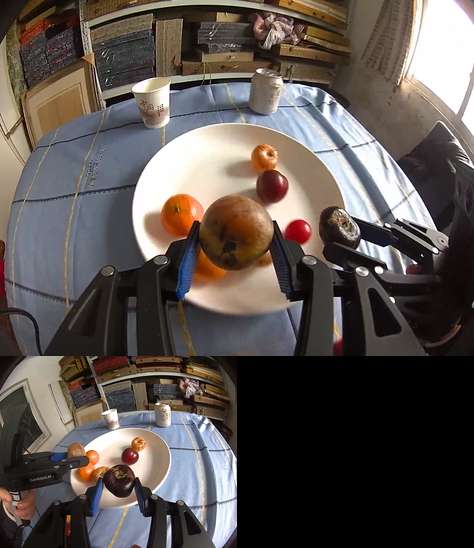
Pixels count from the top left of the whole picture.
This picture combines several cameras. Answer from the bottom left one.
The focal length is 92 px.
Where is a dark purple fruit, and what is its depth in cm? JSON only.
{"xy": [119, 480], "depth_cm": 11.3}
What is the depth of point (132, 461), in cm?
20.2
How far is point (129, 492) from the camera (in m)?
0.11
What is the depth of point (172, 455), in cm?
21.2
